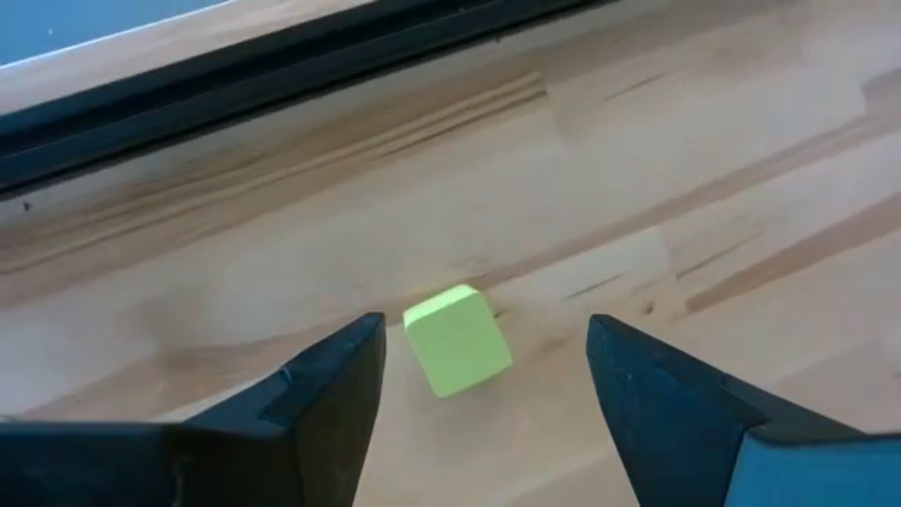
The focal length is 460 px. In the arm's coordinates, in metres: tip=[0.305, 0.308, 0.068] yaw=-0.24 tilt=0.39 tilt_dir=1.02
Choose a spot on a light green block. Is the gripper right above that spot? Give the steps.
Light green block: pixel (461, 349)
Where the gripper would land: (465, 315)
Error right in the picture: about -0.002 m
Error up in the picture: about -0.012 m
Picture right, in the arm's axes = (cos(yaw), sin(yaw)) = (cos(-0.24), sin(-0.24)) = (0.971, -0.238)
Picture up, in the arm's axes = (-sin(yaw), cos(yaw)) = (0.238, 0.971)
Move = error right * picture right + error up * picture up = -0.002 * (0.971, -0.238) + (-0.012) * (0.238, 0.971) = (-0.005, -0.011) m
Goal = tip + move = (0.305, 0.308) + (-0.005, -0.011) = (0.300, 0.297) m
Length of the move = sqrt((-0.005)^2 + (-0.011)^2) = 0.012 m
Lined up (within 0.02 m)? 0.012 < 0.02, so yes
